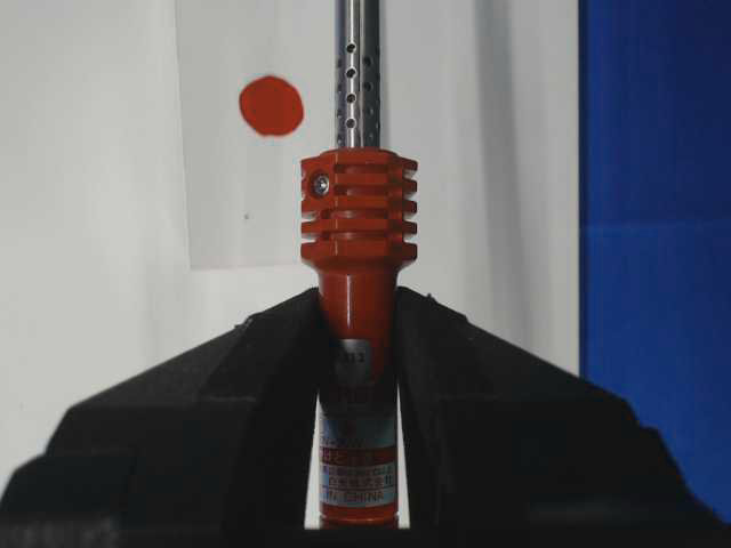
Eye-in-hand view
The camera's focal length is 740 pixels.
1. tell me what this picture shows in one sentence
a soldering iron with a red-orange handle and a perforated metal shaft sits between two black gripper fingers, with a pale surface that has a red dot on it and a blue area to the right.
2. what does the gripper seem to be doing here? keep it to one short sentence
it seems to be gripping or about to grip a soldering iron by its handle.
3. The spot at pixel (689, 504) and the spot at pixel (467, 80): which is further from the camera?
The spot at pixel (467, 80)
4. The spot at pixel (65, 155) farther than the orange-red-handled soldering iron near (355, 228) by?
89 millimetres
5. I want to know how far the spot at pixel (290, 266) is from the camera.
253 millimetres
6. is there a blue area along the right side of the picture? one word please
yes
